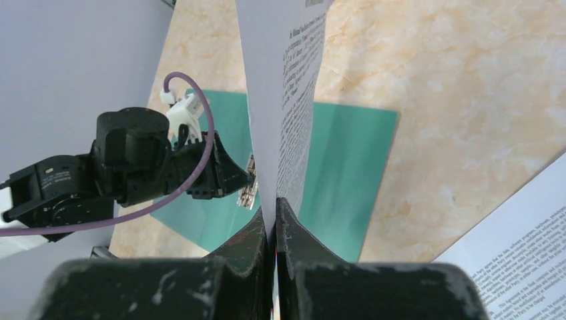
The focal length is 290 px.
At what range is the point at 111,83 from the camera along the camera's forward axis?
0.750 m

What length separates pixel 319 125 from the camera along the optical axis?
463 mm

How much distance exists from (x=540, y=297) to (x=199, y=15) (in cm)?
80.3

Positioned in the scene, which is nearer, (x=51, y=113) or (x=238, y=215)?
(x=238, y=215)

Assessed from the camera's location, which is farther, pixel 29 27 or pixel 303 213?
pixel 29 27

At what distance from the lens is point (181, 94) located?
68.7cm

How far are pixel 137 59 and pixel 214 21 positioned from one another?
27.6cm

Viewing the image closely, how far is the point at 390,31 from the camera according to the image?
0.428m

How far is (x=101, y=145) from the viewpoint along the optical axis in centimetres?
30.6

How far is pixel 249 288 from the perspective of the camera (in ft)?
0.151

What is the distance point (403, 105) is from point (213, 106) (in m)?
0.382

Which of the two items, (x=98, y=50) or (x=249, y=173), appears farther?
(x=98, y=50)

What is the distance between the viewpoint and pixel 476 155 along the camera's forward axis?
33.9 cm

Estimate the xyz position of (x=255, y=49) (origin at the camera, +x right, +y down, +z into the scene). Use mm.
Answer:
(-8, -31, 80)

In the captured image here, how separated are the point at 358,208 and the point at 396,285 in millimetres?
386

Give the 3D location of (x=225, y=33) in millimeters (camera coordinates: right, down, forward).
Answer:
(-130, -287, 641)

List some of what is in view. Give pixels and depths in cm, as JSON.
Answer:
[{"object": "folder", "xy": [340, 173], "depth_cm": 42.8}]

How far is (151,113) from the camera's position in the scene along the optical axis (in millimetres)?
332
